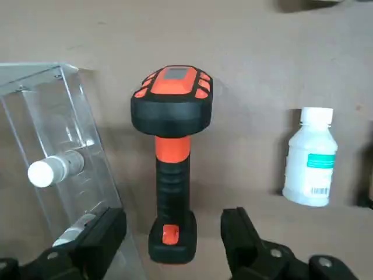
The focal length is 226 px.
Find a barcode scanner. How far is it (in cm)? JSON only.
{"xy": [172, 146], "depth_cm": 19.1}
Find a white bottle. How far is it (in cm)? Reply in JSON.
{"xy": [310, 164], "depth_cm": 22.3}
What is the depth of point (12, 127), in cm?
27.9
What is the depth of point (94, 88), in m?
0.267
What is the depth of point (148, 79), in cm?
21.9
